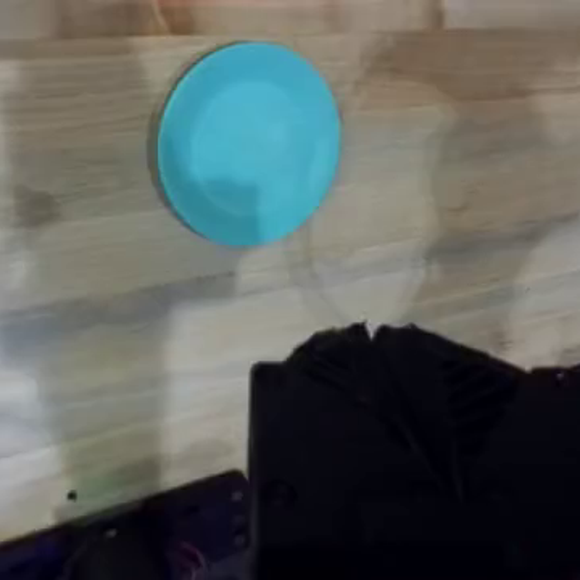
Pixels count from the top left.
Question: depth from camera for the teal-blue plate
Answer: The teal-blue plate is at a depth of 34 cm.

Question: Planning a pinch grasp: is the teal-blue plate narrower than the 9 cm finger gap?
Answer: nope

